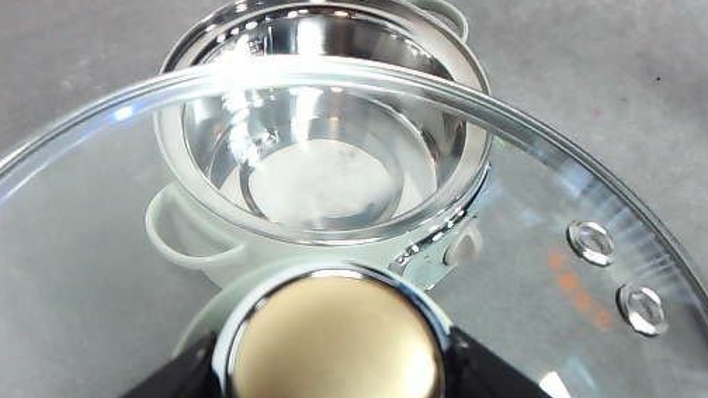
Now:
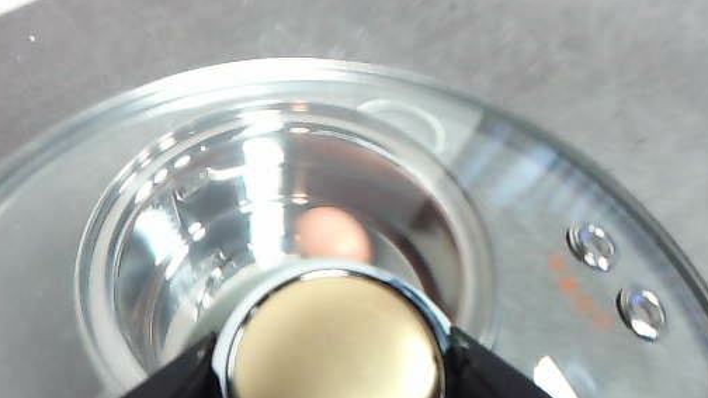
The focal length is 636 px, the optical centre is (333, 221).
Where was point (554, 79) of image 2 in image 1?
[588, 17]
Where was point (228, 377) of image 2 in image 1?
moved
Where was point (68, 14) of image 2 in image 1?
out of view
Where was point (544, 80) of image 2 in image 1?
[578, 17]
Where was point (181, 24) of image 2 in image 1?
out of view
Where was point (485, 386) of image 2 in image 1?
on the gripper
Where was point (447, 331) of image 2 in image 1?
on the gripper
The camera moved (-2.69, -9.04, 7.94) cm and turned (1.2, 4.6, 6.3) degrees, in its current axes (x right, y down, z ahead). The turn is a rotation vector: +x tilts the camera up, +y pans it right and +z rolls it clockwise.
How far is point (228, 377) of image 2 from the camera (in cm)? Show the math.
Same point in image 1: it moved, so can't triangulate
Estimated depth ≈ 10.8 cm
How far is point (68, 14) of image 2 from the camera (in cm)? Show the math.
Same point in image 1: out of view, so can't triangulate
Estimated depth ≈ 67.5 cm
